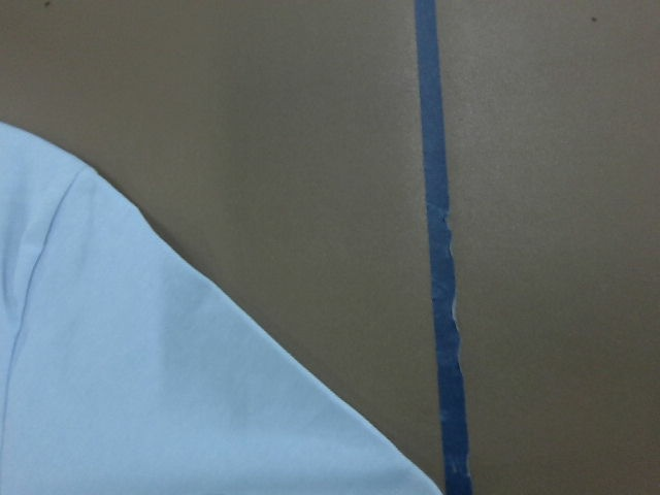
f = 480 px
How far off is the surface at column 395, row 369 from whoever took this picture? Around 19.7 centimeters.
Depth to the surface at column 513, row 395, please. Somewhere near 18.6 centimeters.
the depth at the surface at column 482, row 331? Approximately 19.4 centimeters.
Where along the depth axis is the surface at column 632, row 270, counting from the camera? 19.0 centimeters or so.
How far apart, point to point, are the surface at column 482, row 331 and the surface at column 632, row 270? That's roughly 6.4 centimeters.
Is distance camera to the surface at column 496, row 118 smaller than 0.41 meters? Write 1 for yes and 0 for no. 1
